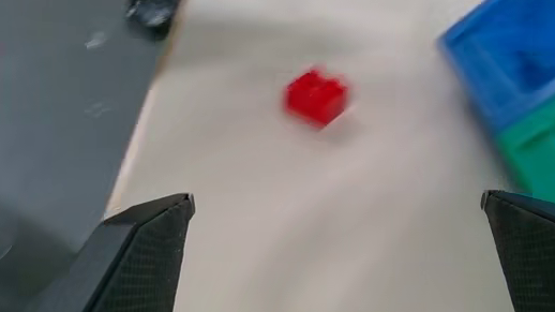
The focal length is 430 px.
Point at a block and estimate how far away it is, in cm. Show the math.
Pixel: (315, 97)
Edges: (290, 83), (342, 111)
Size in the image = √((342 − 290)² + (111 − 83)²) = 59 px
Physical size ≈ 3.8 cm
Depth = focal length × physical size ÷ size in the image = 430 × 3.8 ÷ 59 = 27.7 cm
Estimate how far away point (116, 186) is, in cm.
22.3
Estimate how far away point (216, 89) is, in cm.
29.3
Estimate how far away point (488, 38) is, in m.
0.307
